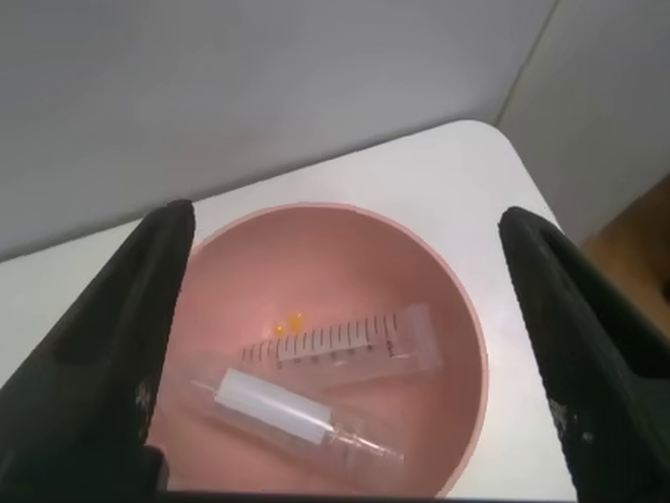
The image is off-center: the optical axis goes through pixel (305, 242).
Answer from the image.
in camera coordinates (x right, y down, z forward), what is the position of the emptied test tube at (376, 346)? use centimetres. [3.8, 5.6, 25.7]
